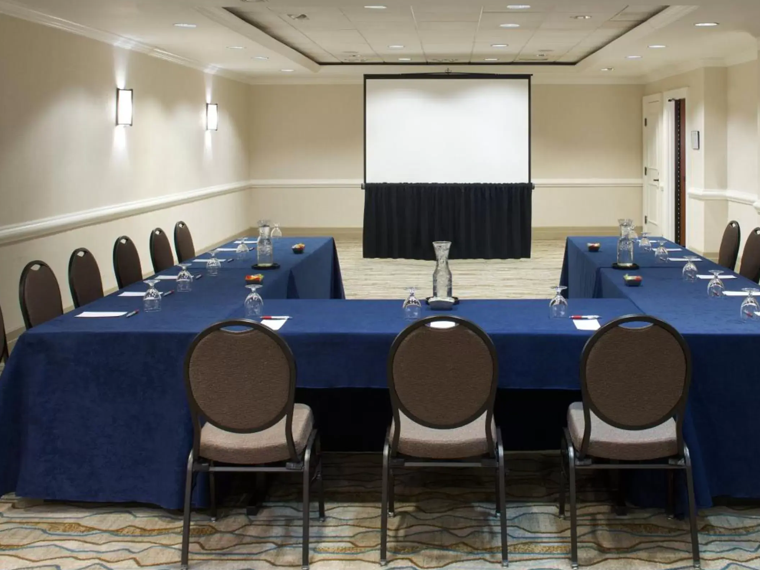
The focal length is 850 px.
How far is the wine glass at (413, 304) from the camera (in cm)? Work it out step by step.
Opposite edges: (411, 287), (411, 321)
Real size ≈ 15.9 cm
Apparent size = 321 - 287 = 34 px
Distance = focal length · real size / apparent size = 850 · 15.9 / 34 = 397.5 cm
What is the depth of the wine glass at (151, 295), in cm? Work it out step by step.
Opposite edges: (153, 279), (150, 311)
Real size ≈ 15.8 cm
Apparent size = √((153 - 150)² + (311 - 279)²) = 32 px
Distance = focal length · real size / apparent size = 850 · 15.8 / 32 = 419.7 cm
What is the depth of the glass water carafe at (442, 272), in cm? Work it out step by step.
Opposite edges: (442, 240), (442, 297)
Real size ≈ 28.4 cm
Apparent size = 297 - 240 = 57 px
Distance = focal length · real size / apparent size = 850 · 28.4 / 57 = 423.5 cm
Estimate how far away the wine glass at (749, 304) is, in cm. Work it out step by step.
Opposite edges: (749, 289), (749, 319)
Real size ≈ 13.7 cm
Apparent size = 319 - 289 = 30 px
Distance = focal length · real size / apparent size = 850 · 13.7 / 30 = 388.2 cm
